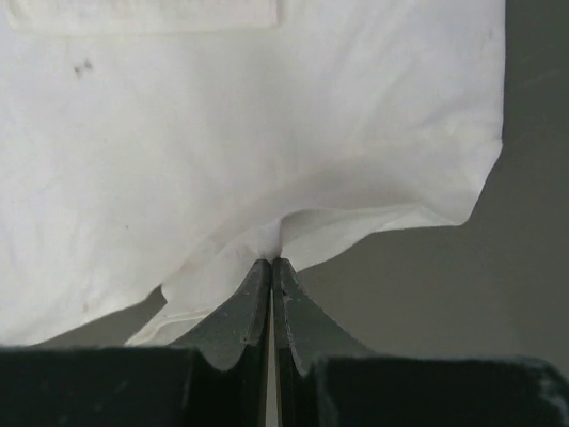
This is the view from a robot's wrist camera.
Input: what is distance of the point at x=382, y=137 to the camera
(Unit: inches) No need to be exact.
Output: The camera is 9 inches from the point at x=382, y=137.
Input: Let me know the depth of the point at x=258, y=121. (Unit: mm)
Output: Maybe 251 millimeters.
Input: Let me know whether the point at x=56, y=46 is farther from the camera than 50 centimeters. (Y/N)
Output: N
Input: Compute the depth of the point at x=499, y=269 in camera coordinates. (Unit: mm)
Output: 236 millimeters or so.
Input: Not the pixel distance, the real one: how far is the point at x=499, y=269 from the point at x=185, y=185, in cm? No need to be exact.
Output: That's roughly 20 centimeters.
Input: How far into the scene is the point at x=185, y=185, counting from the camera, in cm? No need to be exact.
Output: The depth is 27 centimeters.
